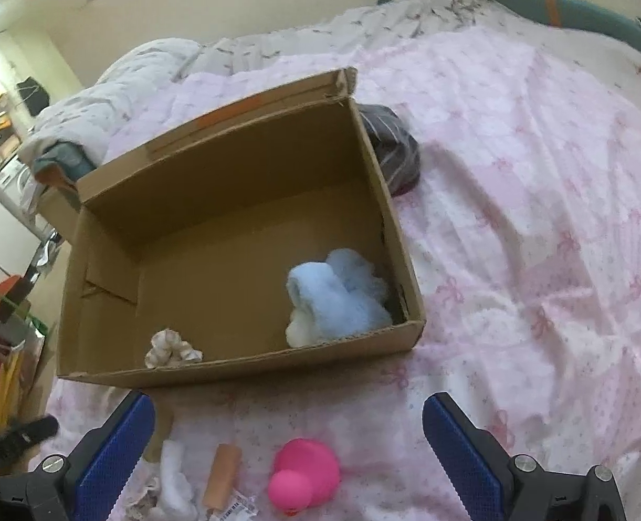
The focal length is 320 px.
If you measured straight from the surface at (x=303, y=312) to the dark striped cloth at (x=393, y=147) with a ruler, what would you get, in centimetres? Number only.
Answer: 20
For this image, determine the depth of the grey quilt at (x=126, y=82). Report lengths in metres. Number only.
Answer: 0.70
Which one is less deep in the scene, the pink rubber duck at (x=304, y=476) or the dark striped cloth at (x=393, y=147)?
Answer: pink rubber duck
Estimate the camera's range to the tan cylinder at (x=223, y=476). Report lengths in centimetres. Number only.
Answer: 18
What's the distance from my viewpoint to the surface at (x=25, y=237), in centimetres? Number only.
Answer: 188
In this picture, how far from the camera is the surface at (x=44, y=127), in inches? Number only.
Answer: 21
